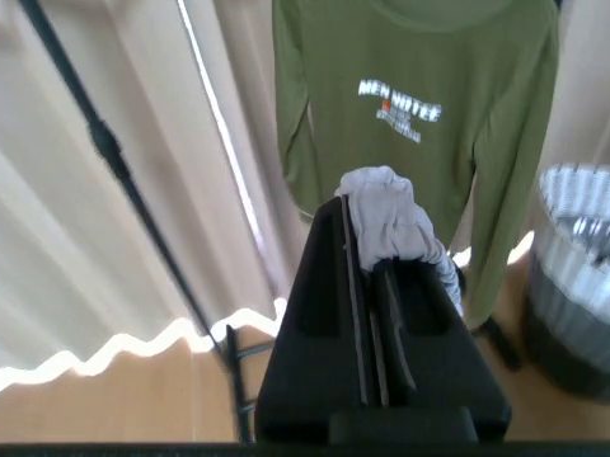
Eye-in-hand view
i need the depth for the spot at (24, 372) 136.4 centimeters.
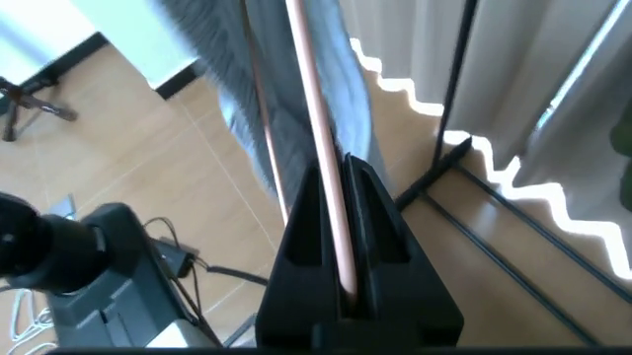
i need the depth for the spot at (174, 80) 167.8 centimeters.
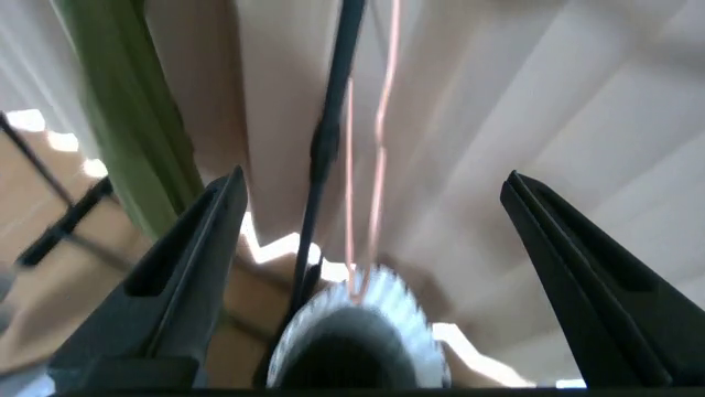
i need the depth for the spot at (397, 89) 55.5 centimeters.
